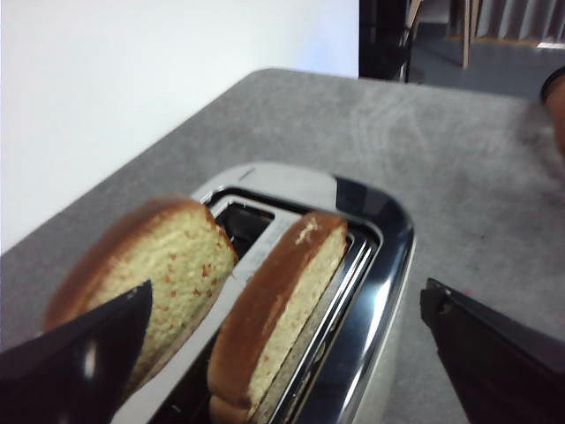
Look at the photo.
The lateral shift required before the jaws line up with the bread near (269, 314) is 0.7 centimetres left.
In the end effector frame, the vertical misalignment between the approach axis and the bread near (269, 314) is 1.8 centimetres down.
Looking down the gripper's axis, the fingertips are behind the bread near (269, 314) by 1.5 centimetres.
